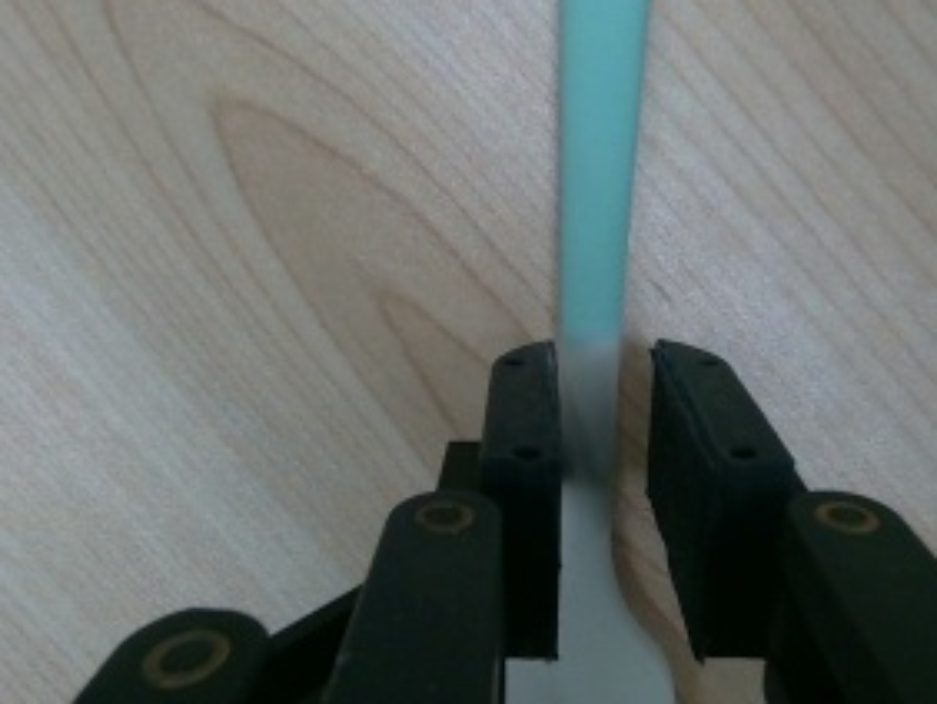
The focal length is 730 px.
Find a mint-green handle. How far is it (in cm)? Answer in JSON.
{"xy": [589, 230], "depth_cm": 11.4}
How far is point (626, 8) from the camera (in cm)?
11.1
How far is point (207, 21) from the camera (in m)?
0.113
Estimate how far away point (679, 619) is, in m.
0.118
